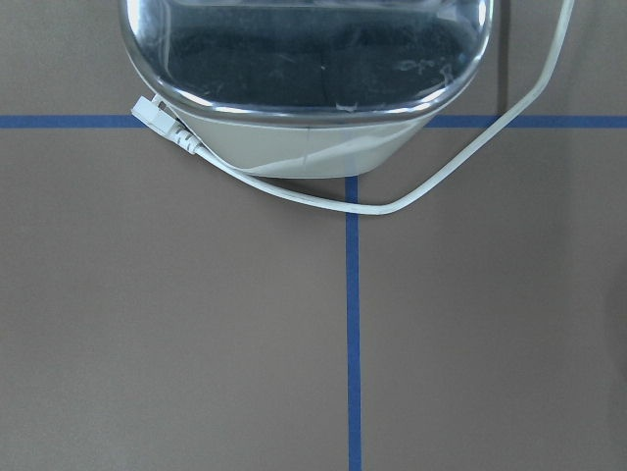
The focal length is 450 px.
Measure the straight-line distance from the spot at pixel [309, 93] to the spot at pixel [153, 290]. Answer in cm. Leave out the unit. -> 23
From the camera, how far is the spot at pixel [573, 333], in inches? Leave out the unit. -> 14
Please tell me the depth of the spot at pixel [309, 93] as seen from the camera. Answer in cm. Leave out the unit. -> 18
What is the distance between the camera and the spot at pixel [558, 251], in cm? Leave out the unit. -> 36
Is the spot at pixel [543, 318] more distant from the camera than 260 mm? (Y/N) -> Y
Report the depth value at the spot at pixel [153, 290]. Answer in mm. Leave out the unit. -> 352
